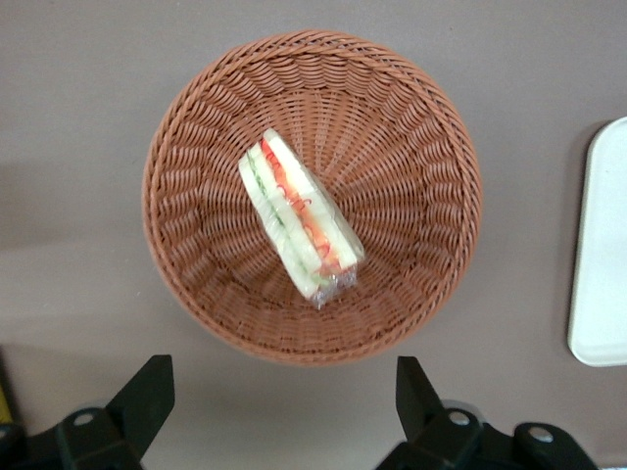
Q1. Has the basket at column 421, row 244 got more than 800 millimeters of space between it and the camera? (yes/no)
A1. no

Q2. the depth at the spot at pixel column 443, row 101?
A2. about 298 millimeters

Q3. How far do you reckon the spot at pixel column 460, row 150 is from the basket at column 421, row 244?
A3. about 102 millimeters

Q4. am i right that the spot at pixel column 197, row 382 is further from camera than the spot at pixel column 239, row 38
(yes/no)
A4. yes

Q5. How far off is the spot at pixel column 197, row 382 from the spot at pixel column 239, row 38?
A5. about 367 millimeters

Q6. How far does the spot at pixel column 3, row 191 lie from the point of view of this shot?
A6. about 377 millimeters

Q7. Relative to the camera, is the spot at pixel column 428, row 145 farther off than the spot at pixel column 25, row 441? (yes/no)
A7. yes

